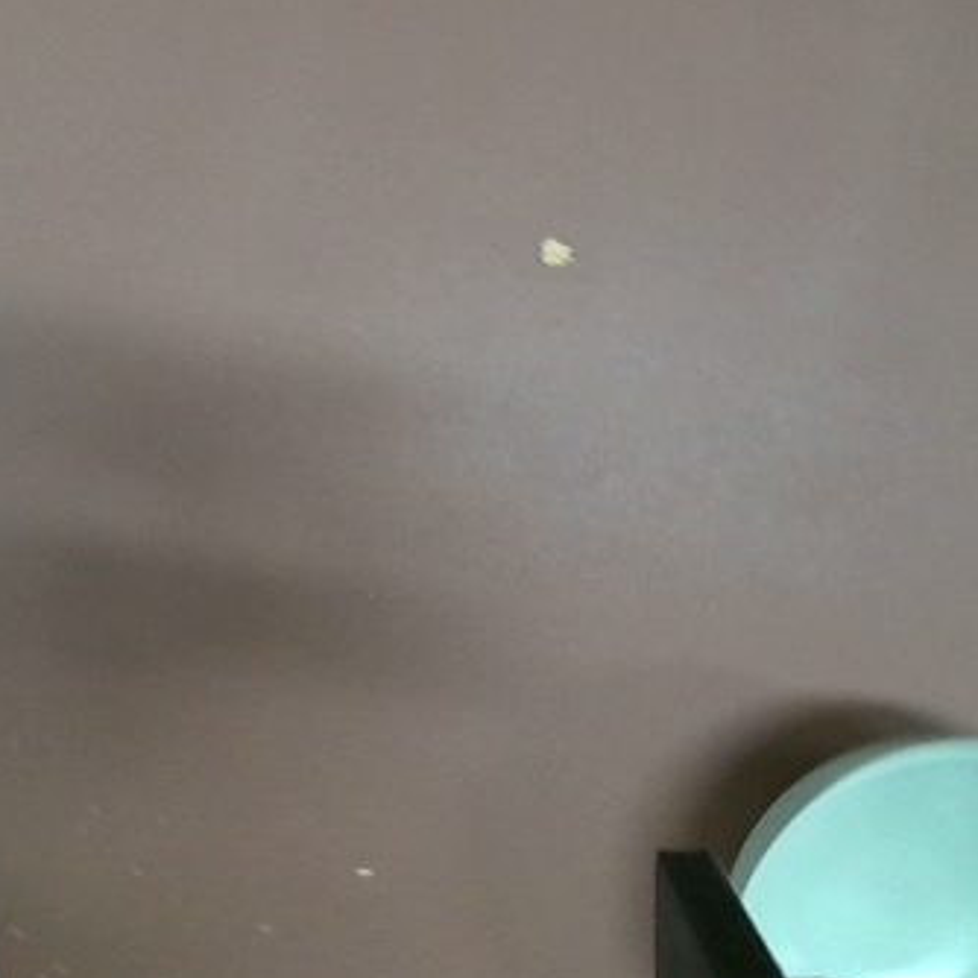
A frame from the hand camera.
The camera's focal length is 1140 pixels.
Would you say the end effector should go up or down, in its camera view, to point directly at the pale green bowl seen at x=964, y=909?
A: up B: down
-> B
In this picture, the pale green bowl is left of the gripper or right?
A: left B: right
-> B
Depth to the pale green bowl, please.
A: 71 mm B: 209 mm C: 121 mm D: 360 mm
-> D
